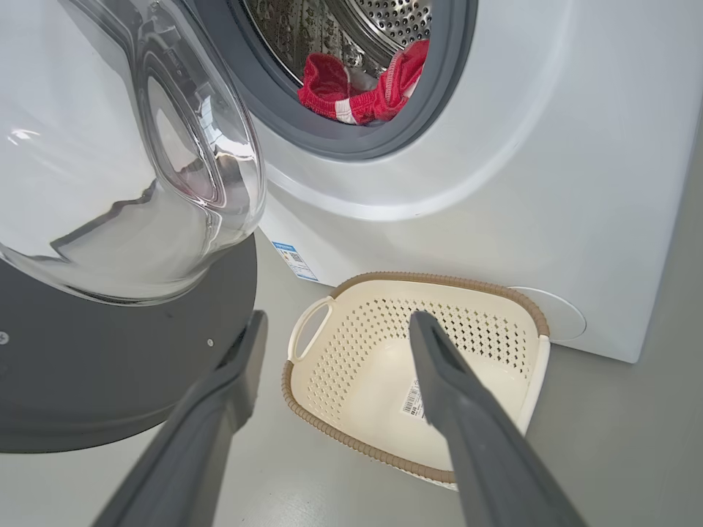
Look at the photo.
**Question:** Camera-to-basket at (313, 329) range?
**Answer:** approximately 0.503 metres

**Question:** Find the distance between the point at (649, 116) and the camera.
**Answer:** approximately 0.233 metres

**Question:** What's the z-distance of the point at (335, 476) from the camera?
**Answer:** approximately 0.484 metres

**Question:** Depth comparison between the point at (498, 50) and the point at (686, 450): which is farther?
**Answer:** the point at (686, 450)

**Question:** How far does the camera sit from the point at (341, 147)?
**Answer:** approximately 0.435 metres

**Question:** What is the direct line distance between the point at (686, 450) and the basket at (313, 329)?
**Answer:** approximately 0.423 metres

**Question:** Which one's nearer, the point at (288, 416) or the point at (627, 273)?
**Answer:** the point at (627, 273)

